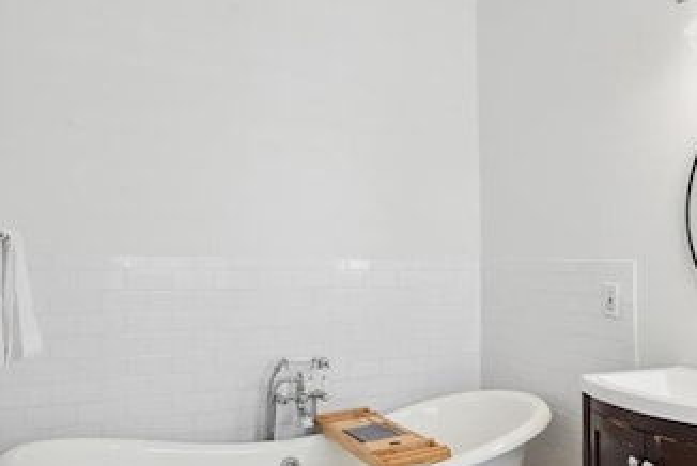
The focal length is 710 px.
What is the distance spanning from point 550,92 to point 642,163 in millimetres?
633

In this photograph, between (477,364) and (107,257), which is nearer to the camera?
(107,257)

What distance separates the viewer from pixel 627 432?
5.78ft

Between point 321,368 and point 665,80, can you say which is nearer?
point 665,80

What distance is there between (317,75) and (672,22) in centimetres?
147

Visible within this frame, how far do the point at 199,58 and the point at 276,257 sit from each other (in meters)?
0.83

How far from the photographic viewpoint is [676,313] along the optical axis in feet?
7.35

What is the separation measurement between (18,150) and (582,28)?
2.12 m

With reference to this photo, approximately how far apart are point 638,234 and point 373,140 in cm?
128

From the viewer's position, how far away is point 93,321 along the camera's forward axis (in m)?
2.74

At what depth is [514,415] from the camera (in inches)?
106

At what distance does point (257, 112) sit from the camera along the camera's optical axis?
9.92 ft

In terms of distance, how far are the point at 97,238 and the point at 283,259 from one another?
0.69 metres

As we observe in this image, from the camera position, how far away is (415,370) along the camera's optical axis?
3.19 m

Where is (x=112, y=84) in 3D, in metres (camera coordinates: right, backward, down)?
(-0.85, -2.83, -0.54)

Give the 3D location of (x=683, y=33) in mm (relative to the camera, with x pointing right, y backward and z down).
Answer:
(1118, -2266, -672)

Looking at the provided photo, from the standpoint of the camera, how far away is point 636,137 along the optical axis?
96.9 inches

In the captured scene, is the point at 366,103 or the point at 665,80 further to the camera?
the point at 366,103

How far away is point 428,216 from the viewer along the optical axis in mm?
3280

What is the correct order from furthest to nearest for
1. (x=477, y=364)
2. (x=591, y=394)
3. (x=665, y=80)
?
(x=477, y=364), (x=665, y=80), (x=591, y=394)

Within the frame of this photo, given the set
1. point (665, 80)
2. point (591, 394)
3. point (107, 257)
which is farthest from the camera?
point (107, 257)

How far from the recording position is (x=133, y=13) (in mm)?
2880

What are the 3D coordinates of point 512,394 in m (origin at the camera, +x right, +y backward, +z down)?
(0.66, -2.76, 0.66)
